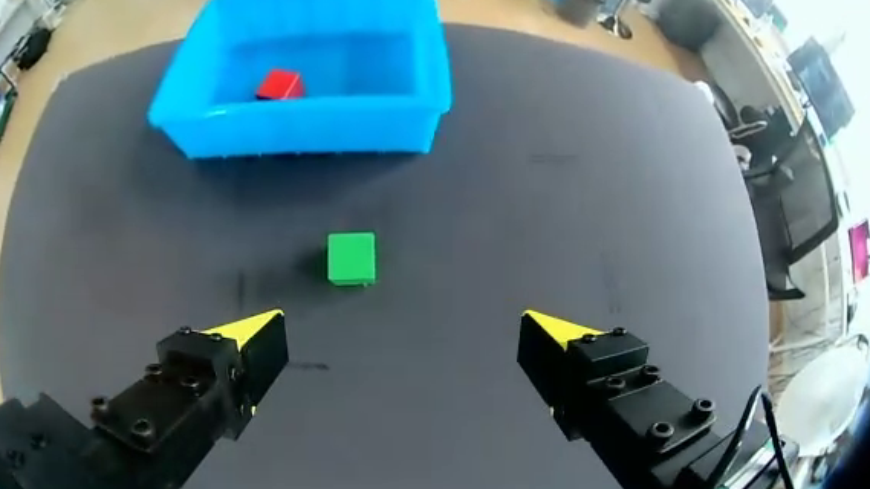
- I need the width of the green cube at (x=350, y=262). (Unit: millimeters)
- 30 mm.
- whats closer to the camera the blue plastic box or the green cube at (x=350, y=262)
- The green cube.
